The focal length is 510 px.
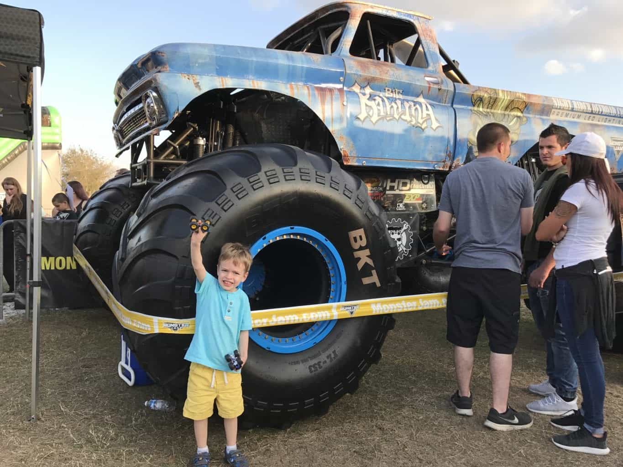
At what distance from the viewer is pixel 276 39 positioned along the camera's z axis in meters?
5.05

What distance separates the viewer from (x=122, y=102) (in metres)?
3.93

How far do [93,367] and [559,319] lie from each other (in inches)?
134

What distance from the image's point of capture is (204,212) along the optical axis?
2611mm

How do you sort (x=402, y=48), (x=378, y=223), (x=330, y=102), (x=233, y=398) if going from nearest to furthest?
(x=233, y=398) → (x=378, y=223) → (x=330, y=102) → (x=402, y=48)

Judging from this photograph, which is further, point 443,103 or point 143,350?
point 443,103

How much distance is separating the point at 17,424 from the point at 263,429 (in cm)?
144

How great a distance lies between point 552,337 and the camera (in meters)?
3.31

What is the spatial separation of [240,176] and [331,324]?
103 cm

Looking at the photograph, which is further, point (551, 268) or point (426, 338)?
point (426, 338)

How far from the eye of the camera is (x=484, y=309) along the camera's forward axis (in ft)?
10.4

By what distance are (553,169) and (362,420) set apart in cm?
225

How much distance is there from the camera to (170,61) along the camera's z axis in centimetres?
331

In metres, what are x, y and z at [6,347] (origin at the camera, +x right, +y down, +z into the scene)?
(-2.73, 1.02, 4.53)

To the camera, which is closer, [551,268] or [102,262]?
[551,268]

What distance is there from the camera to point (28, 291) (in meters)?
5.19

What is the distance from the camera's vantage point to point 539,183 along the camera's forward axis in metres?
3.97

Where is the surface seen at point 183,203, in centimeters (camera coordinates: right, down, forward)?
(-66, -15, 262)

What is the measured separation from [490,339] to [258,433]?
59.9 inches

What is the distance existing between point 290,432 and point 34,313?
1660 millimetres

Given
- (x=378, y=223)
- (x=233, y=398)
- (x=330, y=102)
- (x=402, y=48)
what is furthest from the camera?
(x=402, y=48)

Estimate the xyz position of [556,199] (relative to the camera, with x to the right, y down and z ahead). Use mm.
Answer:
(1673, -229, 3469)

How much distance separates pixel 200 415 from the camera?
8.12 feet
